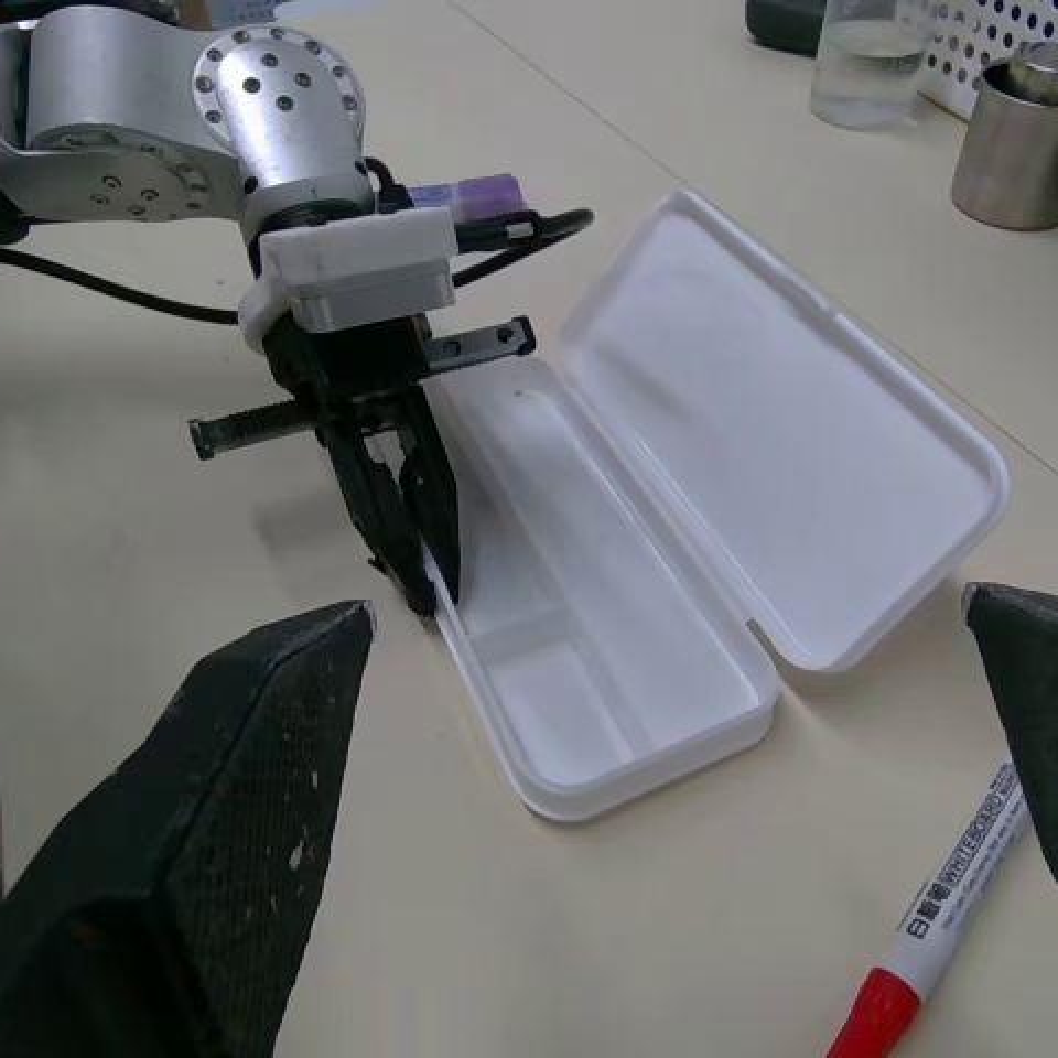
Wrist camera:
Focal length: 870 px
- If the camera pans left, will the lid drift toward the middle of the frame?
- No.
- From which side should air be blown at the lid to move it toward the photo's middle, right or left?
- Right.
